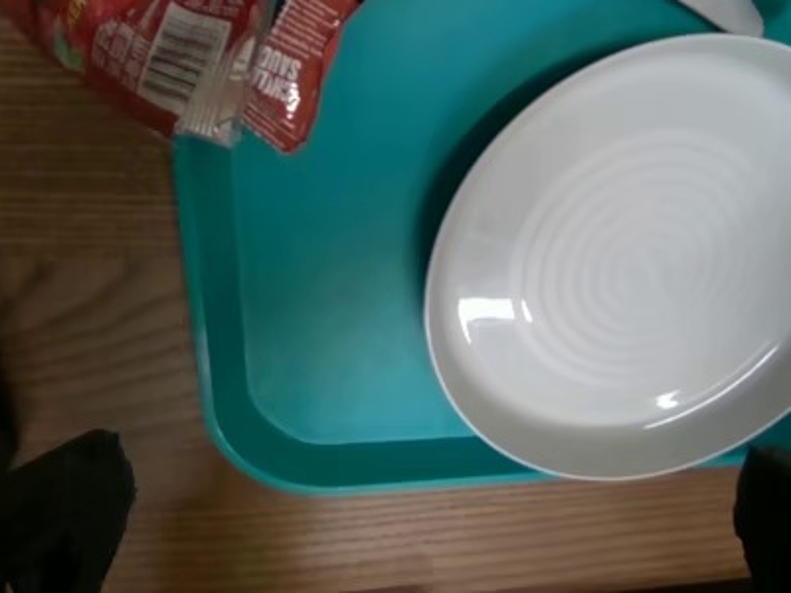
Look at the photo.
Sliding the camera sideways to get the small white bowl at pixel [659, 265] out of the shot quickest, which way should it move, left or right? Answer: left
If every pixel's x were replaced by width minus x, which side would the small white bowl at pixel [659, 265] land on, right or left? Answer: left
